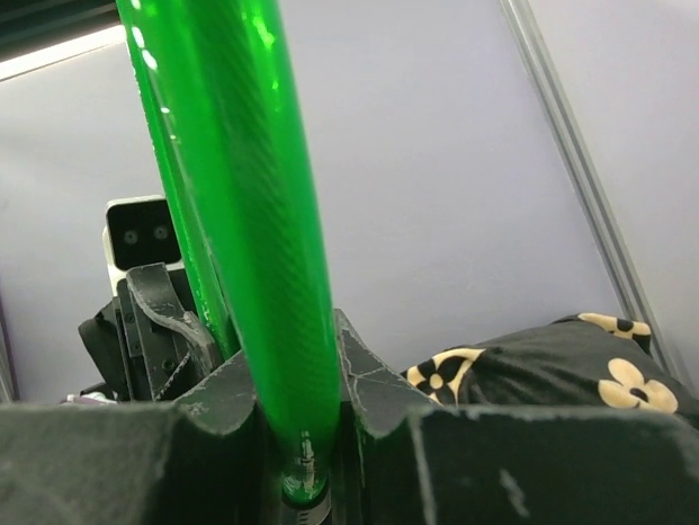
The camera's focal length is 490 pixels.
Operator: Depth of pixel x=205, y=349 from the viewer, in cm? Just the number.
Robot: 19.5
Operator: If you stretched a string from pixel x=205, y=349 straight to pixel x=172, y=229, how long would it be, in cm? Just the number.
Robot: 12.5
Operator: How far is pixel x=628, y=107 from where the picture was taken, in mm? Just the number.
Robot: 755
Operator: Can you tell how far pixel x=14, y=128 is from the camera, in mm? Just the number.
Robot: 747
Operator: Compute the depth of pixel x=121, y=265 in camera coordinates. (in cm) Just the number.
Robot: 27.9
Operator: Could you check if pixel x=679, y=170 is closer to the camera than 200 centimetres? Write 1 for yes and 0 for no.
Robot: 1
